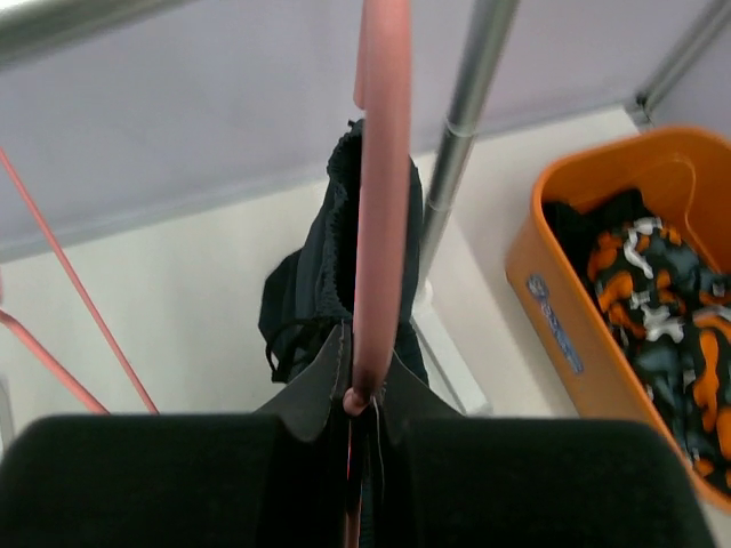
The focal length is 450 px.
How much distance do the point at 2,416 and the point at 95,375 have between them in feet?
0.33

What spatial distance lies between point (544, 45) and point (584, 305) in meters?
0.39

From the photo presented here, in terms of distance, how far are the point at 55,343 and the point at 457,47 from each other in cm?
62.6

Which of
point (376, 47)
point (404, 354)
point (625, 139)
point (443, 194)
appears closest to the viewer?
point (376, 47)

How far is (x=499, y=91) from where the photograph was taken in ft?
2.16

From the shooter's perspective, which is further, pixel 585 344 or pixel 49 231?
pixel 49 231

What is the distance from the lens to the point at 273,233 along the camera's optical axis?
62.7 centimetres

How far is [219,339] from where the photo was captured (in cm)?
56.4

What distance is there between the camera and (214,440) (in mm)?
33

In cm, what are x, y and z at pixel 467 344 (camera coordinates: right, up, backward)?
(13.0, -8.5, -57.5)

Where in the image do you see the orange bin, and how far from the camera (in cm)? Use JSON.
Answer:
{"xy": [576, 344], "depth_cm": 47.4}

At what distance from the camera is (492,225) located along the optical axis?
0.65m

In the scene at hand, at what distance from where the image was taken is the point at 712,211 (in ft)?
1.82

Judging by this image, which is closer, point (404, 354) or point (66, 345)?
point (404, 354)

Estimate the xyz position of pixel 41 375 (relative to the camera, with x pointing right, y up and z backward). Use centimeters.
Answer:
(-39.7, -11.8, -53.7)

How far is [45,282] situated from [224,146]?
0.984 ft

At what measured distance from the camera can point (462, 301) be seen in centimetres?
59.7

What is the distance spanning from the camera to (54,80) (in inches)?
16.59
